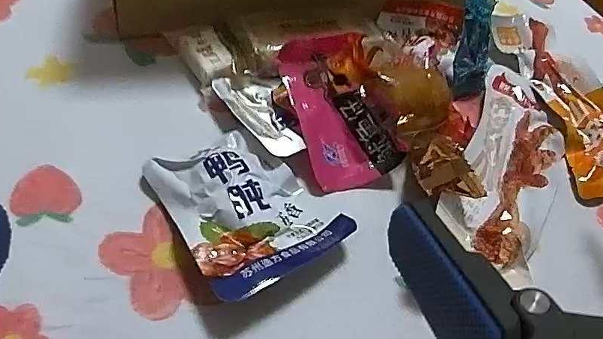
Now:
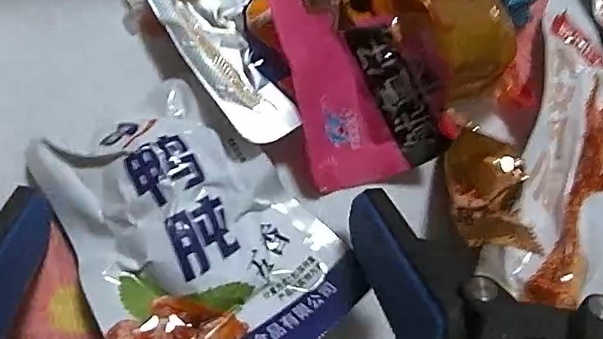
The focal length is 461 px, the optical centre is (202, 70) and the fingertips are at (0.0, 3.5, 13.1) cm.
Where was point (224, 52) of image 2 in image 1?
[260, 114]
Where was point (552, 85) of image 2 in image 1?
[491, 119]
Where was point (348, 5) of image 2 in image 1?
[333, 82]
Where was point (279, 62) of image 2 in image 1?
[292, 117]
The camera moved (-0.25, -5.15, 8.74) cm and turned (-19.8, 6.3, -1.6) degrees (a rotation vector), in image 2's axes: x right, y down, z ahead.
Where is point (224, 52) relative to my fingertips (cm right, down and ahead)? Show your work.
Match in image 1: (260, 114)
Lens distortion: small
With the camera's turn undone = (260, 114) rotated by (19.8, -6.3, 1.6) degrees = (210, -47)
Parallax in y = -47 - 52 = -99 px
Pixels from centre = -47 - 70 = -117 px
Depth = (focal length × move down - pixels from centre × move ahead) / parallax = (461 × (-5.15) - (-117) × 8.74) / (-99) = (-2374.15 - (-1022.58)) / (-99) = -1351.57 / (-99) = 13.7 cm
Right of the camera = (x - centre x) × depth / focal length = (224 - 202) × 13.7 / 461 = 0.7 cm
Down from the camera = (y - centre y) × depth / focal length = (52 - 70) × 13.7 / 461 = -0.5 cm
Offset = (right, down, depth) - fingertips = (0.7, -0.5, 13.7) - (0.0, 3.5, 13.1) = (0.7, -4.0, 0.6) cm
Between the fingers? no
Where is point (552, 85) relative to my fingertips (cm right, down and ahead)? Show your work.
Match in image 1: (491, 119)
Lens distortion: too large to triangulate
Depth by eye ≈ 14.0 cm
Right of the camera ≈ 13.5 cm
Down from the camera ≈ 0.6 cm
Offset = (right, down, depth) - fingertips = (13.5, 0.6, 14.0) - (0.0, 3.5, 13.1) = (13.5, -2.9, 0.9) cm
Between the fingers? no
